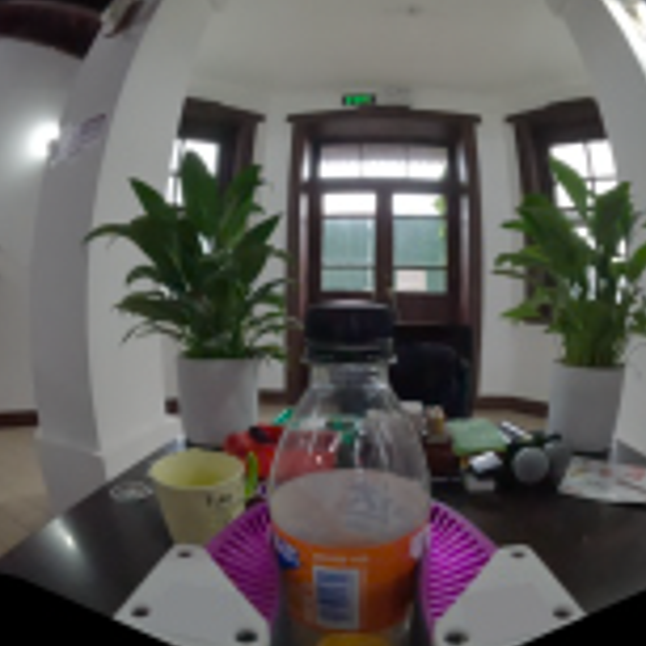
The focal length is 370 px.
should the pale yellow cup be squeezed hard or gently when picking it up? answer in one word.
gently

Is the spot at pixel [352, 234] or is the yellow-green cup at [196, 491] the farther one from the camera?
Farther: the spot at pixel [352, 234]

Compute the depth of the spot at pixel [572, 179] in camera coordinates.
Estimated at 59.0 cm.

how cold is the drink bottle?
can't tell from a photo

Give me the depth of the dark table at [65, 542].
Somewhere near 26.6 cm.

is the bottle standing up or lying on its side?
standing upright

